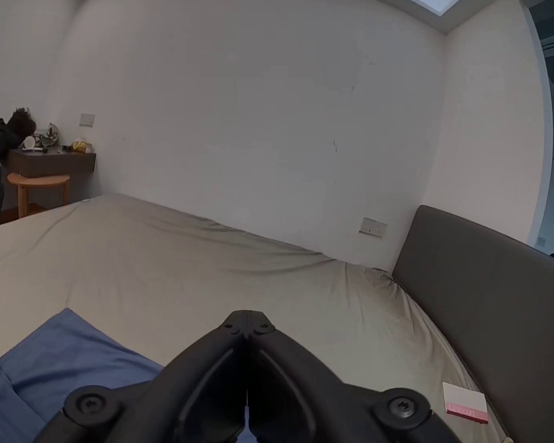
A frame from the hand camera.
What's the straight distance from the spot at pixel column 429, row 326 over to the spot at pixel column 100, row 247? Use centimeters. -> Looks like 143.3 centimeters.
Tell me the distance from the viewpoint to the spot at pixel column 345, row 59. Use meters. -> Depth: 1.115 meters.
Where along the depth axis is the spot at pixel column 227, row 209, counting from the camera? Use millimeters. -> 1343 millimeters from the camera.
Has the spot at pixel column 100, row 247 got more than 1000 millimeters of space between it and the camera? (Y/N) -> N
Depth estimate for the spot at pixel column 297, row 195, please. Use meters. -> 1.320 meters.
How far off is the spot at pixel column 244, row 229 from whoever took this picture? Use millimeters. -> Estimated at 1372 millimeters.
